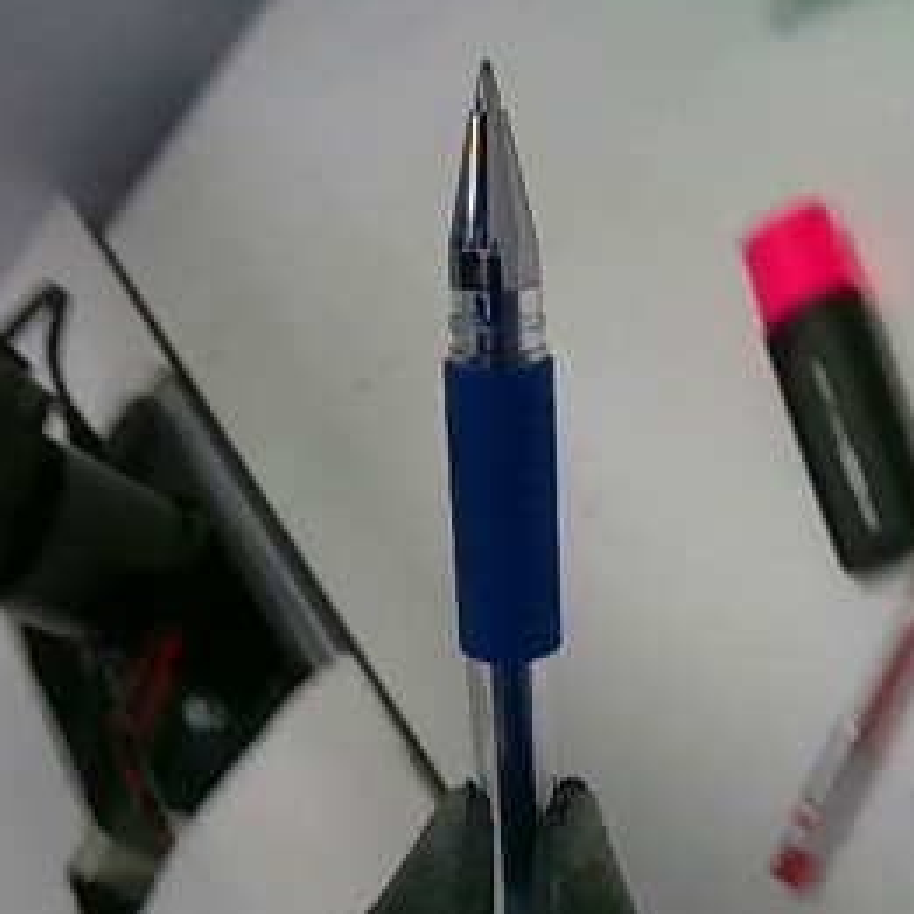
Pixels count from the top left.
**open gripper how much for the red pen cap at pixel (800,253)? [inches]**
1.0

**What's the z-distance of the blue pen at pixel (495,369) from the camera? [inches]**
4.9

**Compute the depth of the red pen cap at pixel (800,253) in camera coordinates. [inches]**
13.8

